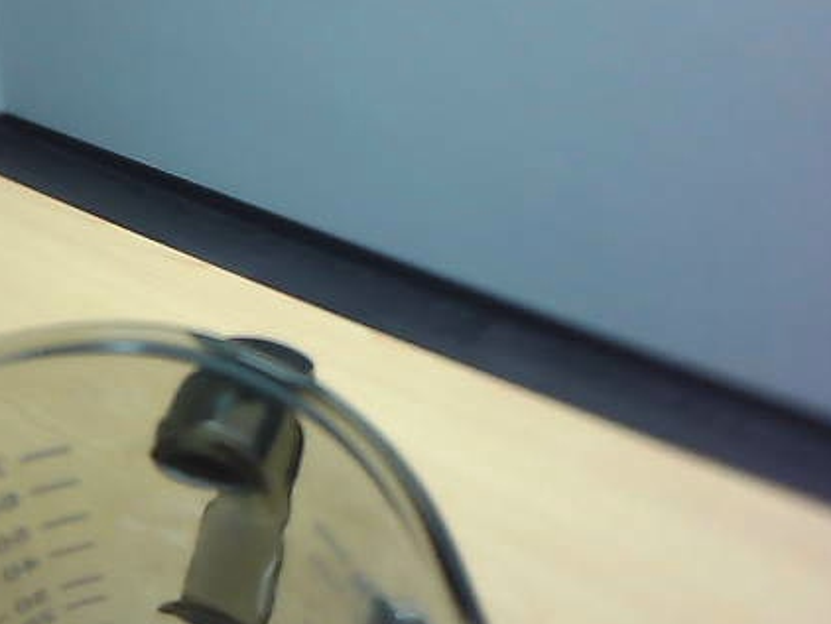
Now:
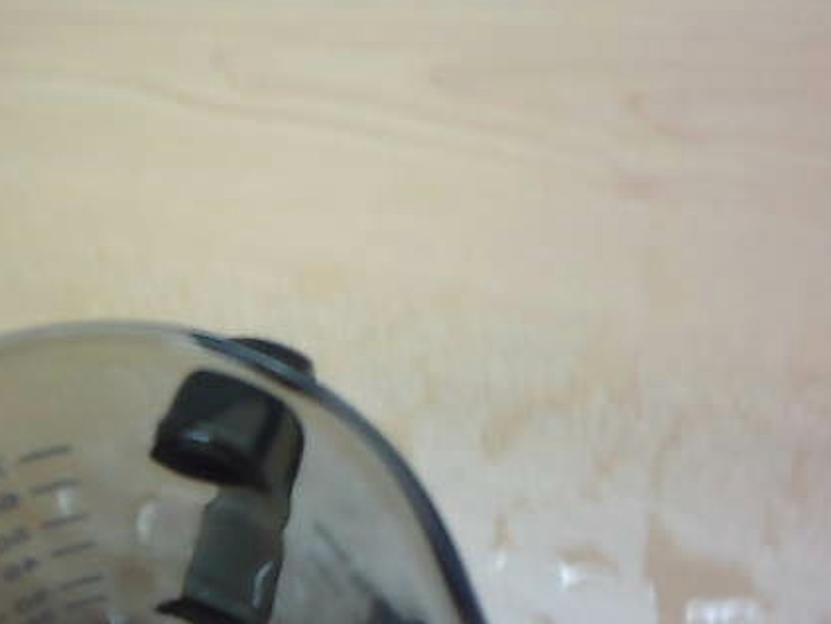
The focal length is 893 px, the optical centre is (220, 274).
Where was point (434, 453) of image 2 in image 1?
out of view
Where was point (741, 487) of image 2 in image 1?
out of view
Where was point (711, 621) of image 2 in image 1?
out of view
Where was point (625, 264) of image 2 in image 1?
out of view
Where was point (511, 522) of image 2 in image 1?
out of view
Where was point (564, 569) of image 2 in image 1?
out of view
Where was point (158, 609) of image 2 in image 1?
moved
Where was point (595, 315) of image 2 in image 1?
out of view
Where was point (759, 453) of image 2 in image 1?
out of view
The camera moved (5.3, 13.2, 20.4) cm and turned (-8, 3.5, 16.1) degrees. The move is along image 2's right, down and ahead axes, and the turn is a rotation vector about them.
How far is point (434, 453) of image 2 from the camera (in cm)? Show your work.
Same point in image 1: out of view, so can't triangulate
Estimated depth: about 15.3 cm
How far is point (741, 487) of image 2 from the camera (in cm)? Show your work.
Same point in image 1: out of view, so can't triangulate
Estimated depth: about 14.0 cm
